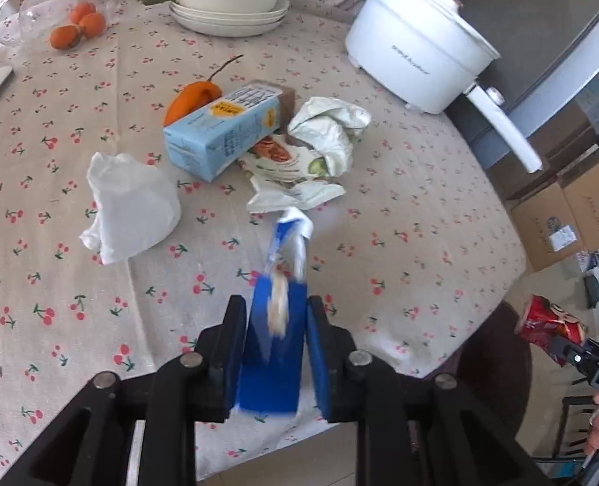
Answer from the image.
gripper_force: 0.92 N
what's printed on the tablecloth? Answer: It has a small red cherry print on a pale background.
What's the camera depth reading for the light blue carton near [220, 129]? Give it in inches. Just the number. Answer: 7.3
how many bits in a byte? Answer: Eight bits
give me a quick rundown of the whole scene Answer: A black two-jaw gripper is holding a blue packet over a table with a patterned cloth. On the table are a light-blue carton, crumpled wrappers and tissue, some orange produce, a stack of white dishes and a white pot with a handle. Cardboard boxes sit on the floor to the right, where another gripper holds something red.
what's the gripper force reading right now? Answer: The gripper force reads 0.92 N.
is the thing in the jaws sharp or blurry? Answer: Somewhat blurry
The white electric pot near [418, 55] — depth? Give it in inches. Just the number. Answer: 12.3
